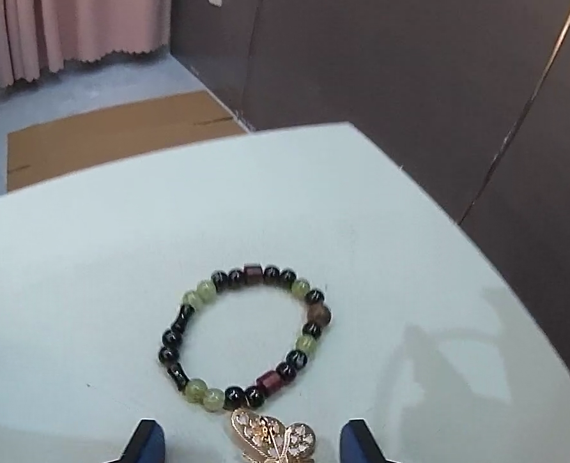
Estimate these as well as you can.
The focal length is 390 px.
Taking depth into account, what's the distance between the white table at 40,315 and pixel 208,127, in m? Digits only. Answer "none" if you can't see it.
1.049
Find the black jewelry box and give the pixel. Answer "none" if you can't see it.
none
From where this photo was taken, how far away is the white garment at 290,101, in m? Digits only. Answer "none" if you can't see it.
none
